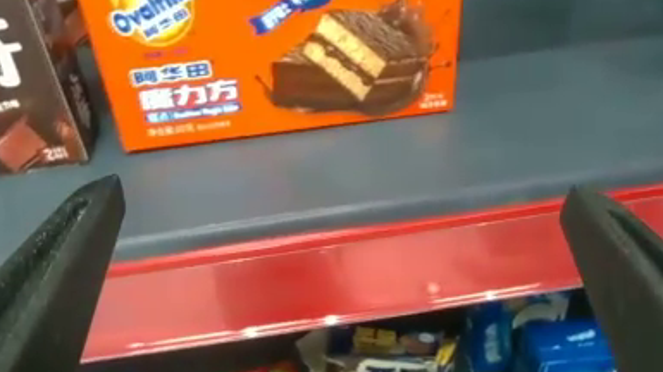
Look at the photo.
- Please report the distance between the lens and the point at (x=243, y=11). Tell me briefly.
- 261 millimetres or so.
- Please report the distance between the lens and the red shelf lip at (x=438, y=260). Tell me briefly.
- 241 millimetres or so.
- Please report the distance between the lens and the point at (x=45, y=43). Tell me briefly.
- 250 millimetres or so.
